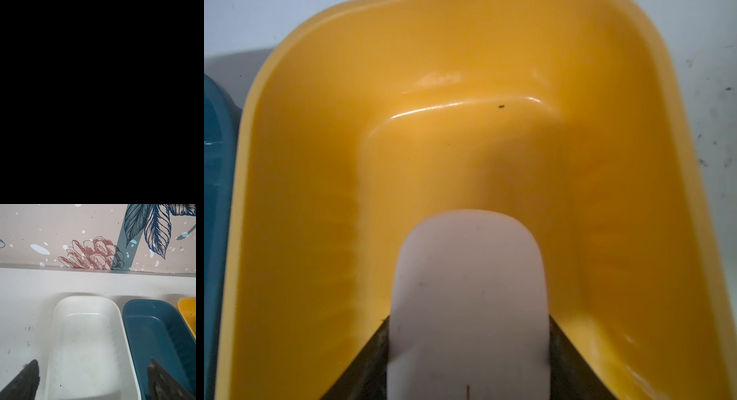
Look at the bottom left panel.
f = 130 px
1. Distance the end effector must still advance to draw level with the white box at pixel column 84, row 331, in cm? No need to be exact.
Something like 20cm.
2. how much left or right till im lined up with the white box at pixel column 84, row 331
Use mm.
About 21mm left, I think.
